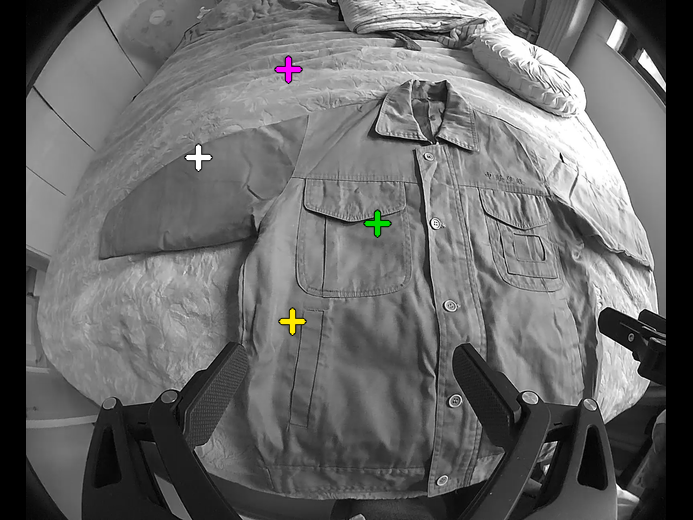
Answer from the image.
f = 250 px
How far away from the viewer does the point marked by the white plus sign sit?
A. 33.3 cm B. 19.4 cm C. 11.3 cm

A

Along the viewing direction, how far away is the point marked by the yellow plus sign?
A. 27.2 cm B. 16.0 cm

A

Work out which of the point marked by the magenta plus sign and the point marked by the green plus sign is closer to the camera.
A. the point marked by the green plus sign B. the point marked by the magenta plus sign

A

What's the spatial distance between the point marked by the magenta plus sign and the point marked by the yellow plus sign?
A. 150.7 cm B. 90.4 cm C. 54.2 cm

C

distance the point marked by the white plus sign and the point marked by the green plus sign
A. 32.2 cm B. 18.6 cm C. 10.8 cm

A

